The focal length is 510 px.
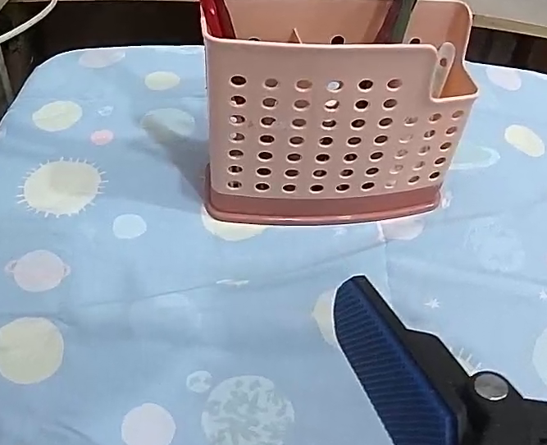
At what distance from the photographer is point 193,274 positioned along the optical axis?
333 millimetres

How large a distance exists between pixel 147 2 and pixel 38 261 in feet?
1.224

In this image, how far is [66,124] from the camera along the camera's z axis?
414mm

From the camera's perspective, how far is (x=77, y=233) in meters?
0.341

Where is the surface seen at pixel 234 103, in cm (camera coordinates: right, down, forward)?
(-2.3, -7.0, 29.3)

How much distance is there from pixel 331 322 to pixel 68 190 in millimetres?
220

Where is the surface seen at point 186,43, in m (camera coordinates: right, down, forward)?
(-0.106, -0.227, 0.605)

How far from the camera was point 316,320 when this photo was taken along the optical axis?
31.9cm

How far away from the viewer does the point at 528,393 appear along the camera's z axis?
0.292m

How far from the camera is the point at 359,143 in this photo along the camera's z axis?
0.321 metres

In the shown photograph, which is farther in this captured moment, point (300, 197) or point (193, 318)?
point (300, 197)

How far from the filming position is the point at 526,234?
0.378m

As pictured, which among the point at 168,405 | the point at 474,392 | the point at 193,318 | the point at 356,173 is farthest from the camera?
the point at 356,173

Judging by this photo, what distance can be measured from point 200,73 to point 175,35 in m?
0.154

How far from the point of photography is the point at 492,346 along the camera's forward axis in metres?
0.314

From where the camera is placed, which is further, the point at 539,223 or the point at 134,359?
the point at 539,223

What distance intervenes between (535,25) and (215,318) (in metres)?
0.565

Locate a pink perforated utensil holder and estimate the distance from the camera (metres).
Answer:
(342, 130), 0.310 metres
